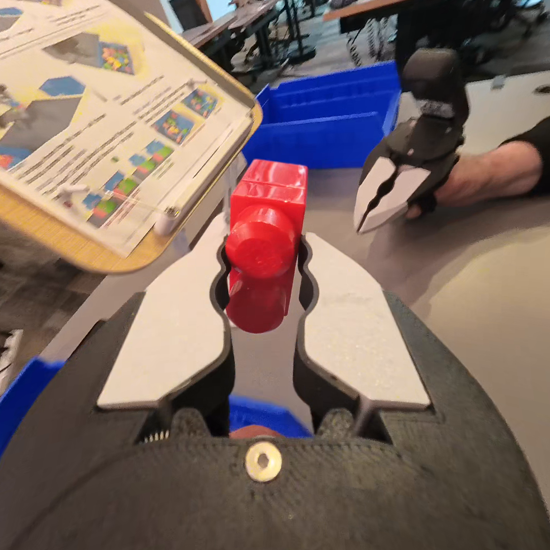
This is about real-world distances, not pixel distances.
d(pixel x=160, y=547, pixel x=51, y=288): 234.8 cm
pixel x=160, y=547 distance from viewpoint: 4.2 cm
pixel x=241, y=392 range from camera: 32.7 cm
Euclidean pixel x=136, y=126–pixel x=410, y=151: 30.2 cm
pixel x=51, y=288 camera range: 186.8 cm
